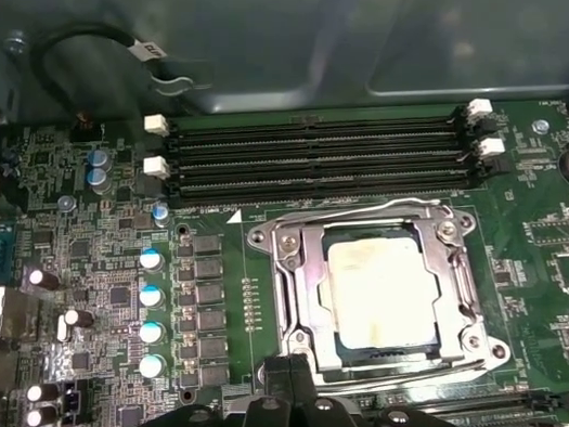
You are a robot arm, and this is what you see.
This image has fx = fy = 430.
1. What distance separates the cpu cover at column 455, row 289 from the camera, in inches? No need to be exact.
Roughly 7 in.
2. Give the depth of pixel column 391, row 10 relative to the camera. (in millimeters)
It's roughly 157 mm from the lens.
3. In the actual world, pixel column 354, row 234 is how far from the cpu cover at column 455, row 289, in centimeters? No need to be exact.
It comes to 5 cm.
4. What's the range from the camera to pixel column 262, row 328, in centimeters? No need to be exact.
About 17 cm.
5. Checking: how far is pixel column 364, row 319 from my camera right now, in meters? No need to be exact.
I'd estimate 0.17 m.
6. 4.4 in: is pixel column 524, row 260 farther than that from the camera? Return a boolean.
True
